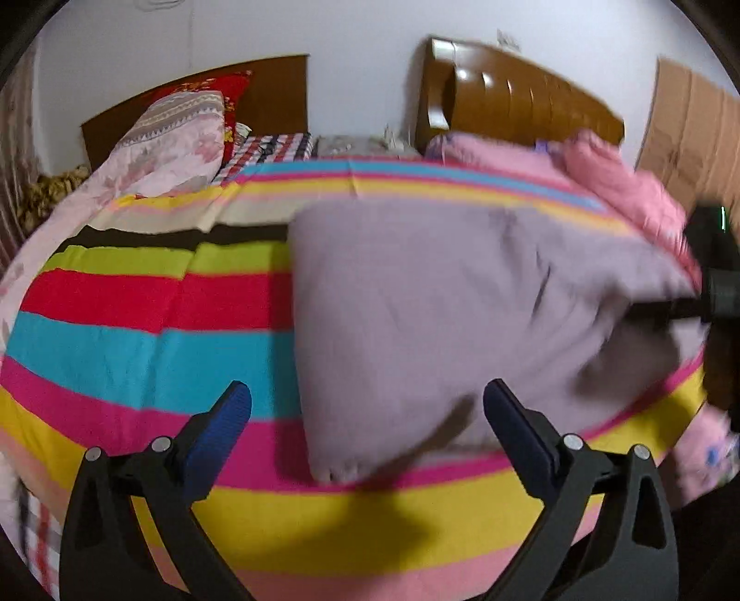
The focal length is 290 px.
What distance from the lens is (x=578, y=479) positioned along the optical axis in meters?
0.04

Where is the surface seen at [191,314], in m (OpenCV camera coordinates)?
(-0.128, 0.008, 0.181)

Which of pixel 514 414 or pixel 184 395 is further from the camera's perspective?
pixel 184 395

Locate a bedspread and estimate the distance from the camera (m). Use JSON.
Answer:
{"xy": [139, 333], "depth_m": 0.161}

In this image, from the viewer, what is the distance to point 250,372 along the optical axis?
0.512ft

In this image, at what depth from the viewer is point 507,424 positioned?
8.5cm

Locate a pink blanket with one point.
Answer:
(615, 171)

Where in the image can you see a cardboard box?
[694, 125]

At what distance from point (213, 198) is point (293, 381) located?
0.29 m

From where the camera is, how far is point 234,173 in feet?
2.81

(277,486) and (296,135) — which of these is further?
(296,135)

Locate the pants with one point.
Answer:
[440, 301]

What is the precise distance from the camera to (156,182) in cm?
63.1

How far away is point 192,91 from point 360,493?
1.45 m

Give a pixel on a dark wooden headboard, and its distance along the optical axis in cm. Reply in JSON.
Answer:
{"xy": [523, 88], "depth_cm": 107.9}

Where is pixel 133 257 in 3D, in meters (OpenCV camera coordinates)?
(-0.231, -0.046, 0.210)

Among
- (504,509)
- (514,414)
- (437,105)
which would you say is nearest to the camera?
(514,414)

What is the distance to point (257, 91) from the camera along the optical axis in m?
1.04

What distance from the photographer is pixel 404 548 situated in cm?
9.4

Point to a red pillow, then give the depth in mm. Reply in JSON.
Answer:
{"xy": [222, 90], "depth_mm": 870}

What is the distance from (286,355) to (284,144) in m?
1.25

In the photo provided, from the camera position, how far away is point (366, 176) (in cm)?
39.2

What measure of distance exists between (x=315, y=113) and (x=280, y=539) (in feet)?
5.21
